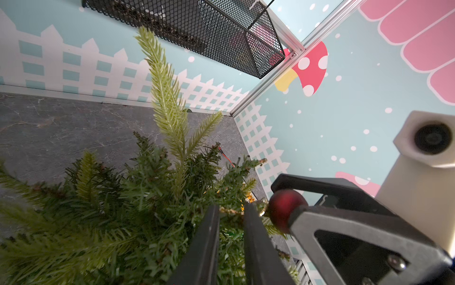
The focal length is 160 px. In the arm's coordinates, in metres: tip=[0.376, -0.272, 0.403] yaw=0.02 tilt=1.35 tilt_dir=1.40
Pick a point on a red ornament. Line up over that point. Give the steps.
Red ornament: pixel (283, 209)
Going straight down, the gripper lands at: (229, 228)
Error right in the image: about 0.027 m
Error up in the image: about 0.010 m
Image right, in the arm's axes = (cos(yaw), sin(yaw)) = (cos(0.02), sin(0.02)) = (1.000, 0.020)
Image up, in the arm's axes = (-sin(yaw), cos(yaw)) = (-0.020, 1.000)
Move = error right * image right + error up * image up = 0.027 * (1.000, 0.020) + 0.010 * (-0.020, 1.000) = (0.027, 0.011) m
New position = tip + move = (0.376, -0.272) + (0.027, 0.011) = (0.403, -0.261) m
Distance to move = sqrt(0.027^2 + 0.011^2) = 0.029 m
Lined up to begin with (within 0.02 m)? 0.029 >= 0.02, so no
